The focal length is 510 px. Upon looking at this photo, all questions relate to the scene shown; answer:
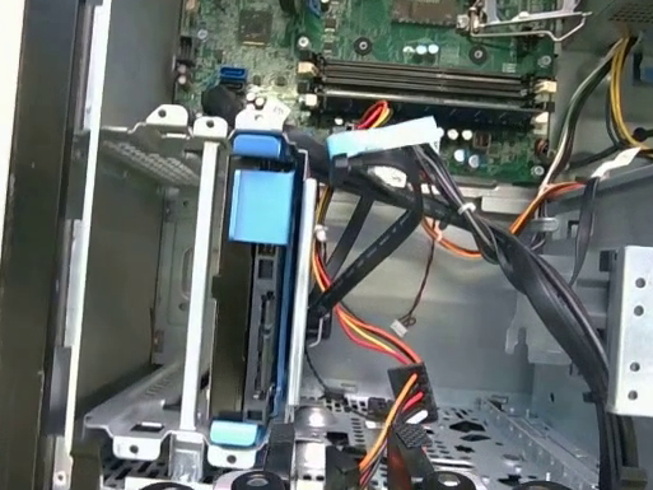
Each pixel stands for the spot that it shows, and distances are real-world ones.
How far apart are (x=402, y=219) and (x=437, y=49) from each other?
17.5cm

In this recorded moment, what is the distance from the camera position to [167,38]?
304 mm

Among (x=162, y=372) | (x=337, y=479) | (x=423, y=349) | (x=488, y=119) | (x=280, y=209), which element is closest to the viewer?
(x=337, y=479)

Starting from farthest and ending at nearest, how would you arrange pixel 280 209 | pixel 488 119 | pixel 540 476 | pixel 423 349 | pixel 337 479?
pixel 423 349 → pixel 488 119 → pixel 540 476 → pixel 280 209 → pixel 337 479

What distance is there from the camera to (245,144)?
181mm

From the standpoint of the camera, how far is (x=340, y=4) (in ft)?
1.085

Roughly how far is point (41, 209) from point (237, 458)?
0.110 m

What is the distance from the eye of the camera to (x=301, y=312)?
194mm

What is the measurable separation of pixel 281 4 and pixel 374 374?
0.240m

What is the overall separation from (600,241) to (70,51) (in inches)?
9.87

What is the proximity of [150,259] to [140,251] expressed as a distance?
0.020m

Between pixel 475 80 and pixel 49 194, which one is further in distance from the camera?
pixel 475 80

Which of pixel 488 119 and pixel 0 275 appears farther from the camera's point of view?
pixel 488 119

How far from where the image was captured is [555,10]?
1.070ft

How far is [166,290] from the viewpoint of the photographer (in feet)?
1.094

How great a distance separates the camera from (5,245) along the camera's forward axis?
6.52 inches

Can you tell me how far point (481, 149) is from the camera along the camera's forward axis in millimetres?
326

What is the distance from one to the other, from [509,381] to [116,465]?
256mm

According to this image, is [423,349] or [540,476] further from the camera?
[423,349]

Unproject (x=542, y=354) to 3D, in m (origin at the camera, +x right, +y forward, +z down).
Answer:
(0.120, 0.281, 0.061)

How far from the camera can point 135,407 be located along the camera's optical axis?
20.7 cm

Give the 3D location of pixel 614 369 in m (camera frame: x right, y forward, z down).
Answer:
(0.104, 0.183, 0.045)

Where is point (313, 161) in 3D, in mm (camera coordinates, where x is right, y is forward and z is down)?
(-7, 256, -42)
